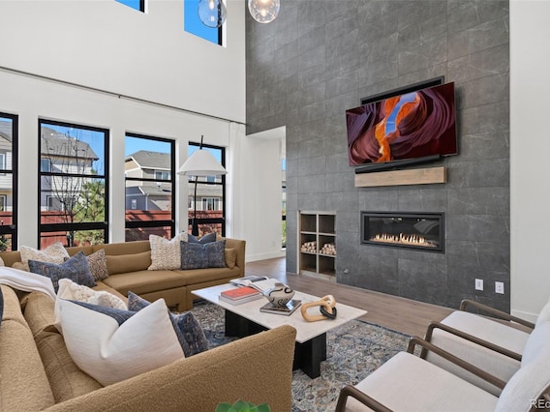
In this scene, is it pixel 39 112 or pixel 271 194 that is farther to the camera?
pixel 271 194

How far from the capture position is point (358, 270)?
168 inches

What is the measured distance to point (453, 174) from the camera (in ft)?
11.2

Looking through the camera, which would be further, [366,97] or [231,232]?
[231,232]

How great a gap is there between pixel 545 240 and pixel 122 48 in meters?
5.75

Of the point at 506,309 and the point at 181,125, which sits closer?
the point at 506,309

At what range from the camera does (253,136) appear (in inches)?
246

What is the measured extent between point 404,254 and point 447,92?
1.89m

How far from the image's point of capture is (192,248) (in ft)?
12.2

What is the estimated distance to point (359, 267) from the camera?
426 cm

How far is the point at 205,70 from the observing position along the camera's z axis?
5.68m

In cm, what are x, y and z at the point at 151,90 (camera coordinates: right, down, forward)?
(-194, -183, 505)

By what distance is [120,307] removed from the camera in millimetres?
1474

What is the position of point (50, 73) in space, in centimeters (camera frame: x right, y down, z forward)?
(-293, -174, 422)

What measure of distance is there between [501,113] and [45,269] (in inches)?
173

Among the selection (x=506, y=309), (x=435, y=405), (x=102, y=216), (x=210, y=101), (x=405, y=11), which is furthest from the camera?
(x=210, y=101)

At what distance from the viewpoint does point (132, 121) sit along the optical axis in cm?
492

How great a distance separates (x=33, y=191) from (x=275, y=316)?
379 centimetres

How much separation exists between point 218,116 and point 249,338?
5266 mm

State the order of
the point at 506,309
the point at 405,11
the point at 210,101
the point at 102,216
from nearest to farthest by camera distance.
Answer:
the point at 506,309 → the point at 405,11 → the point at 102,216 → the point at 210,101

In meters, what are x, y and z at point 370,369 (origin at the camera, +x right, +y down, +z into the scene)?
(0.66, 1.14, 2.18)

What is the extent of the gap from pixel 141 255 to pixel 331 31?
404 cm

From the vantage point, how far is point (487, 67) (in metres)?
3.18
